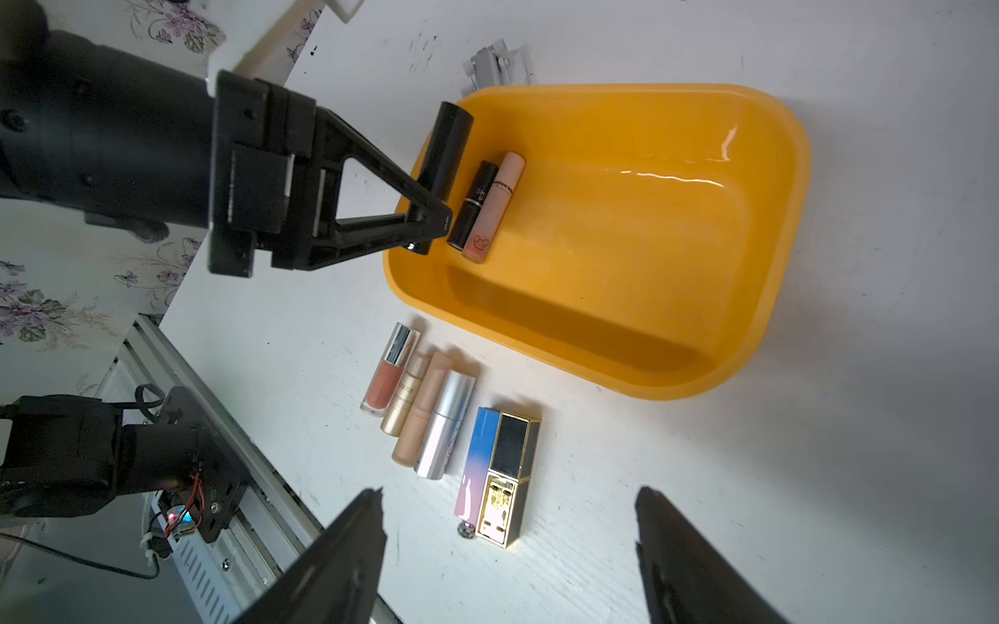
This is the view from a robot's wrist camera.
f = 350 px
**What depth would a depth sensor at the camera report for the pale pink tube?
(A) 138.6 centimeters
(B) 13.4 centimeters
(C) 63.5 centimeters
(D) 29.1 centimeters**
(D) 29.1 centimeters

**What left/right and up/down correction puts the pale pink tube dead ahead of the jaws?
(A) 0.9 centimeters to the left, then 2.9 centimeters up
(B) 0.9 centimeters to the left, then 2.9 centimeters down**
(A) 0.9 centimeters to the left, then 2.9 centimeters up

